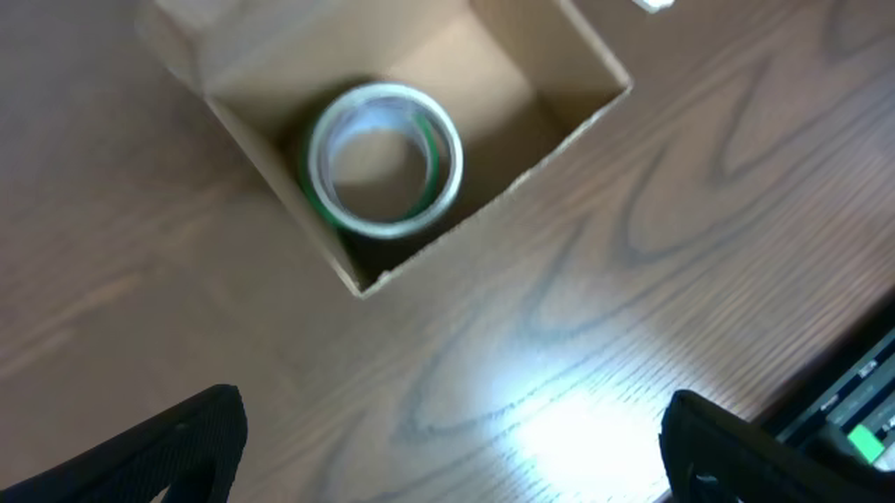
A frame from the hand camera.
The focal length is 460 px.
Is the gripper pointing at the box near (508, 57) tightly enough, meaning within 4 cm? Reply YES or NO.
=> NO
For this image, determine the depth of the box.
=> 34.9 cm
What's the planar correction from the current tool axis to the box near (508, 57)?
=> right by 4.5 cm, up by 5.3 cm
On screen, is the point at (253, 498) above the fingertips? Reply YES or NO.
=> NO
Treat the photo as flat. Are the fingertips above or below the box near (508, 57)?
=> below
